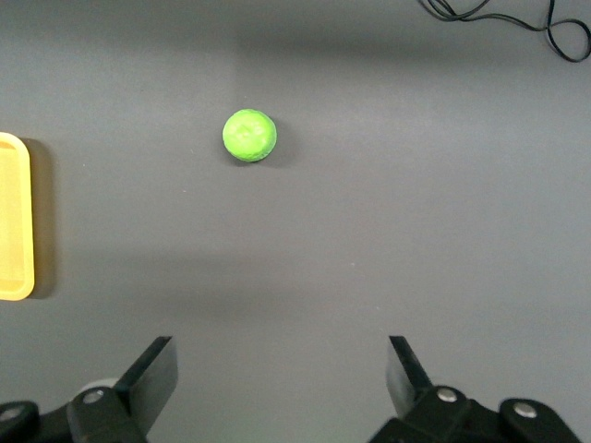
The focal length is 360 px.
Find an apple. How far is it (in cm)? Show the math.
Position in the image: (250, 135)
Opposite edges: (227, 120), (272, 150)
Size in the image = √((272 − 227)² + (150 − 120)²) = 54 px
True size ≈ 7.3 cm
Distance = focal length × true size / size in the image = 360 × 7.3 / 54 = 48.7 cm
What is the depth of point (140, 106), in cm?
54.0
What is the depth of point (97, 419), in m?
0.093
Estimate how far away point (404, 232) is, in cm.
56.5
